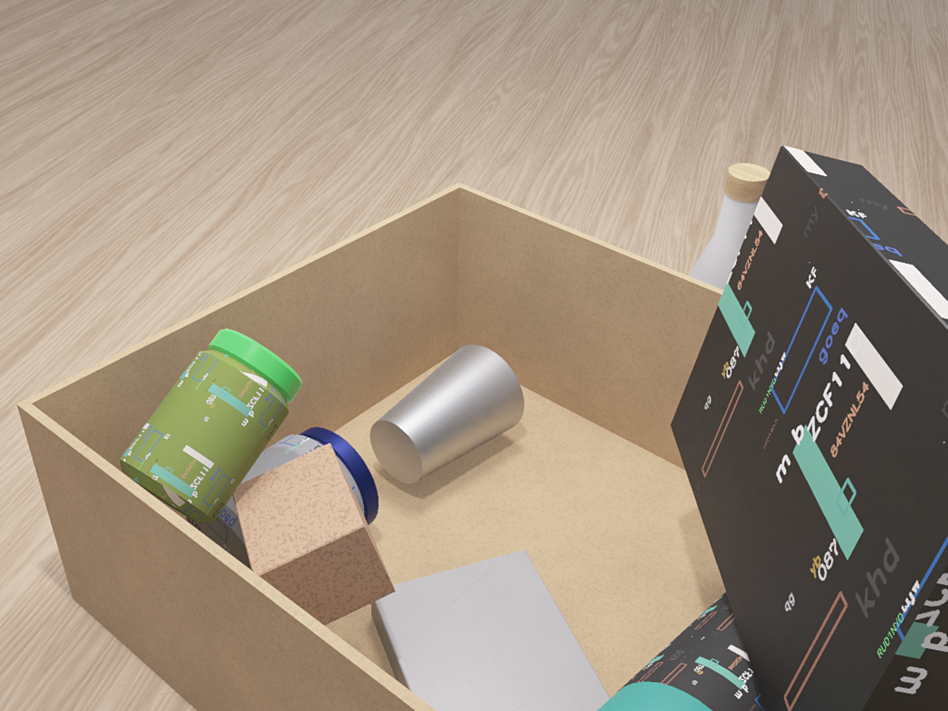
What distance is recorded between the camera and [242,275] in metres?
1.064

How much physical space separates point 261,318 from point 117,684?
0.259 meters

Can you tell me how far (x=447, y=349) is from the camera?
0.947 m

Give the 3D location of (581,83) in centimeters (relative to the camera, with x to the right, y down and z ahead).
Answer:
(15.7, -39.5, 152.0)

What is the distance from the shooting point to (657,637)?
69.9 centimetres

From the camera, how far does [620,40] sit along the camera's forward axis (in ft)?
5.509

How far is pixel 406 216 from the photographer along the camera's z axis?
2.702 ft

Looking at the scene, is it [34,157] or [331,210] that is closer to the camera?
[331,210]

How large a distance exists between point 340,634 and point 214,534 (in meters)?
0.106

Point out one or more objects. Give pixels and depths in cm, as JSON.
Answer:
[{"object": "jar", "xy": [212, 426], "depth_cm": 58.5}, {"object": "box", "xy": [311, 537], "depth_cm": 57.3}]

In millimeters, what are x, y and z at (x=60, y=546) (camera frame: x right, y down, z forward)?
(-270, 125, 682)

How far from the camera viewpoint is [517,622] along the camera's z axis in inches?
26.46

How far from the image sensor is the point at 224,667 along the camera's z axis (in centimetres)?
58.2

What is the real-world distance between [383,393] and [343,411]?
0.156 ft

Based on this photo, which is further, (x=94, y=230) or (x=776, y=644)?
(x=94, y=230)

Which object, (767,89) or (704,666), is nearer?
(704,666)

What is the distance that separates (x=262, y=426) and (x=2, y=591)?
26.3 cm

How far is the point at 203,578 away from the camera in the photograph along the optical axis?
0.545 m
